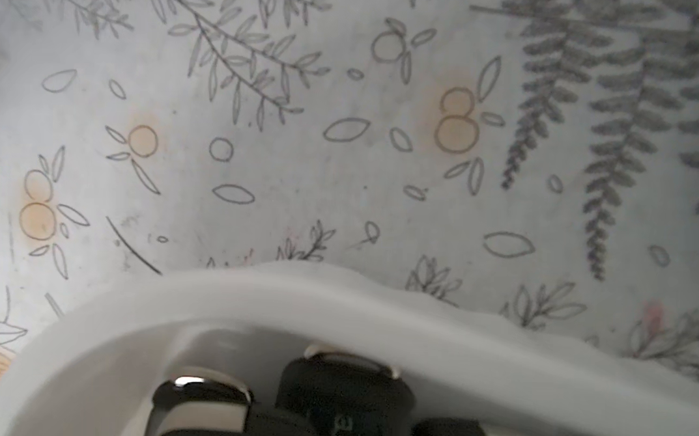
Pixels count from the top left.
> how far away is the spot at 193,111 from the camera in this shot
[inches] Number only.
4.4
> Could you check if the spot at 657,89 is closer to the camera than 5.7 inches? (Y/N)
Y
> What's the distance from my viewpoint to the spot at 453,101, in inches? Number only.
4.4
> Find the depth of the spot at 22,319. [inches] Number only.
4.6
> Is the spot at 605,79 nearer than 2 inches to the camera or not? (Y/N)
N
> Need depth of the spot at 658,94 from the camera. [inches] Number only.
4.4
